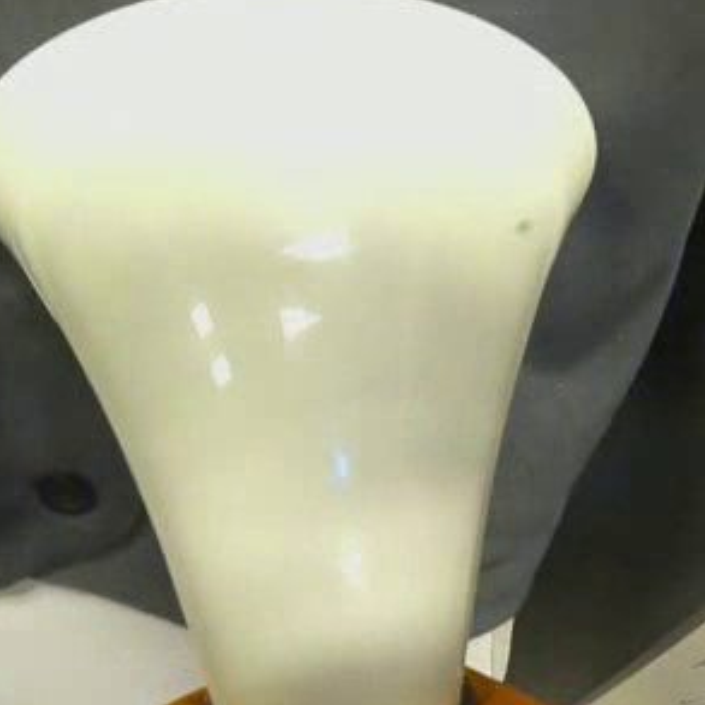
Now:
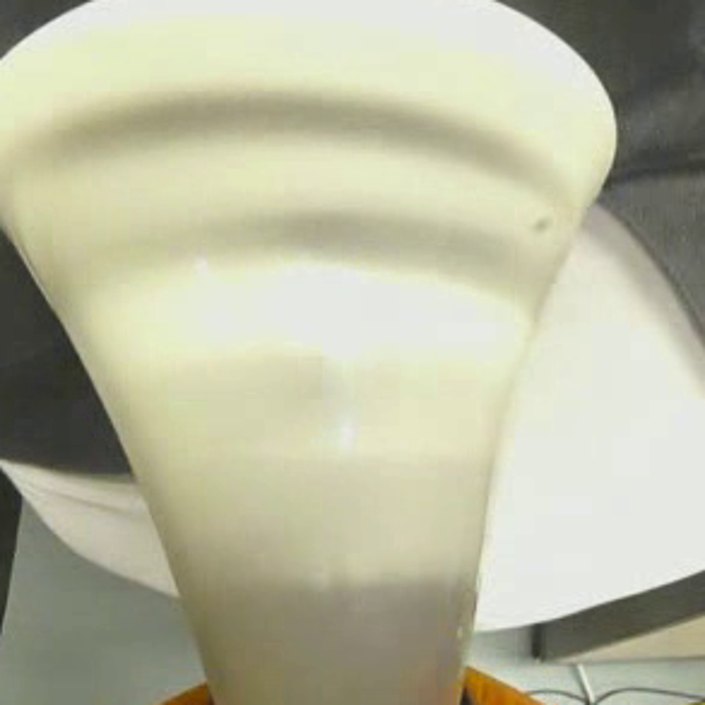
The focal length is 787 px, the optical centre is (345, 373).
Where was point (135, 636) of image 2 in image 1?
out of view
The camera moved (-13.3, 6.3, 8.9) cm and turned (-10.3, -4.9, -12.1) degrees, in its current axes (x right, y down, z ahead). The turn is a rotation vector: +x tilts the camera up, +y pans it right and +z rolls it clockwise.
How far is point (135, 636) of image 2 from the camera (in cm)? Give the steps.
In image 1: out of view, so can't triangulate
Depth: about 94.1 cm
